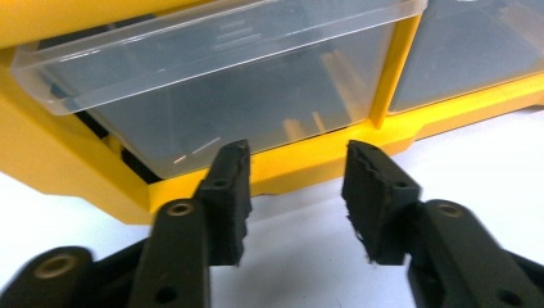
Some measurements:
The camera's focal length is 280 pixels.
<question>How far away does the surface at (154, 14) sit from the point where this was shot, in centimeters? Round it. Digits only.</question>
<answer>7</answer>
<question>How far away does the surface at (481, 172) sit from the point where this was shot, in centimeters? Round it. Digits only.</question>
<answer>15</answer>
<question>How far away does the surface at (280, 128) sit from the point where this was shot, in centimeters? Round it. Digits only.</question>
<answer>13</answer>
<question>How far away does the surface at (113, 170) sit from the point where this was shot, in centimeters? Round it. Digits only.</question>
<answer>11</answer>
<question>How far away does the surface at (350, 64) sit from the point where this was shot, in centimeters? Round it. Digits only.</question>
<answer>10</answer>
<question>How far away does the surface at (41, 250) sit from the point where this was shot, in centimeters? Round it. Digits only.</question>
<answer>15</answer>
